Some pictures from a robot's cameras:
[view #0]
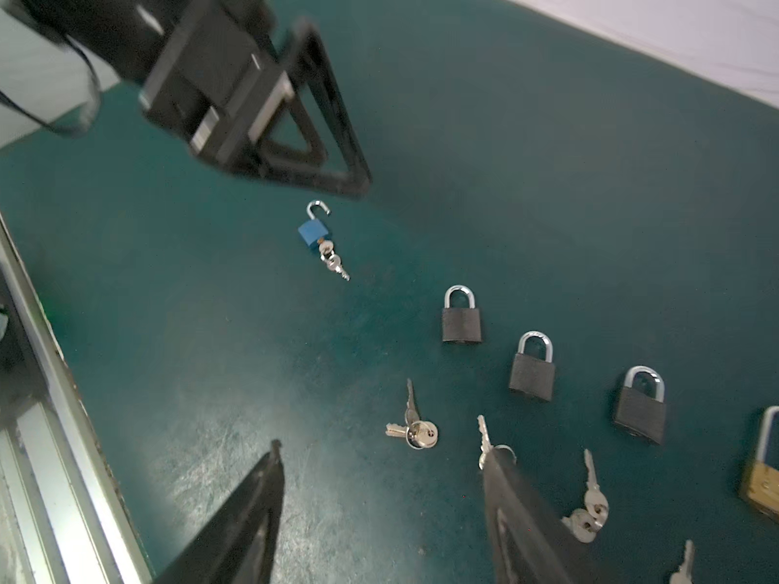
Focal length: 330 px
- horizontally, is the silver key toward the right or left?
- Right
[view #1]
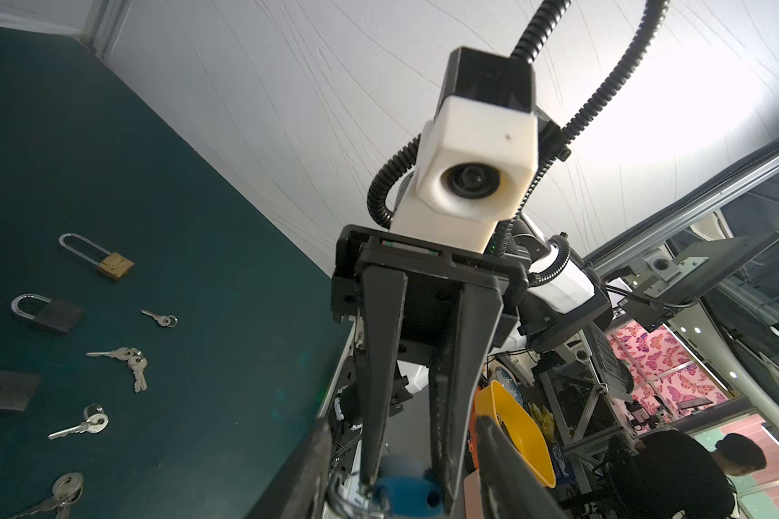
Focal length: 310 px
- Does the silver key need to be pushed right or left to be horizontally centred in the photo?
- Right
